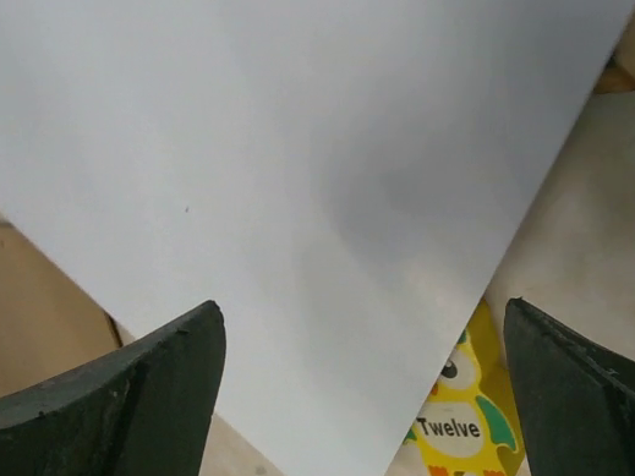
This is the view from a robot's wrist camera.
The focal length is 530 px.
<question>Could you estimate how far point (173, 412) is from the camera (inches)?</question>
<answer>4.4 inches</answer>
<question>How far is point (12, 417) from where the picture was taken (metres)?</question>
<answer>0.074 metres</answer>
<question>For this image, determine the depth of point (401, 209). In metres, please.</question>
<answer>0.182 metres</answer>
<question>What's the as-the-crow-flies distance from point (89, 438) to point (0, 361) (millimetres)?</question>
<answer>544 millimetres</answer>
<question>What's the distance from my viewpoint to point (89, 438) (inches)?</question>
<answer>3.2 inches</answer>
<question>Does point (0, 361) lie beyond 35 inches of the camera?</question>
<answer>No</answer>
